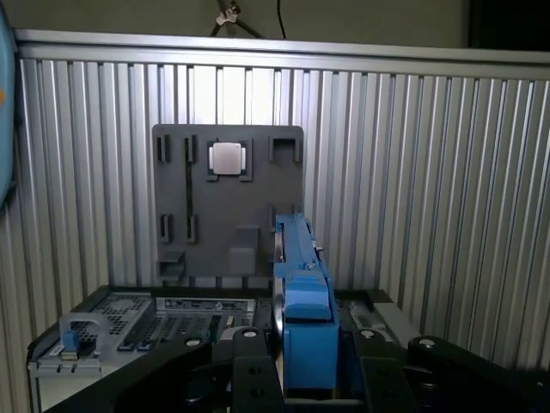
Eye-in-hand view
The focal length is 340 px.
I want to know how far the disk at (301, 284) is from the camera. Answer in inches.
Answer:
5.4 in or so.
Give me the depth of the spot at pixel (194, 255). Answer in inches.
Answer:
Close to 19.3 in.
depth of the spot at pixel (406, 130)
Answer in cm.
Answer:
I'd say 47.8 cm.
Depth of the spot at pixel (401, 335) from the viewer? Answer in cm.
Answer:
It's about 38.0 cm away.
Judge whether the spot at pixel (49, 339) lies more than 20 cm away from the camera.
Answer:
Yes.
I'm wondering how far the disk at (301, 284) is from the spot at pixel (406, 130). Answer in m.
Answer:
It comes to 0.408 m.
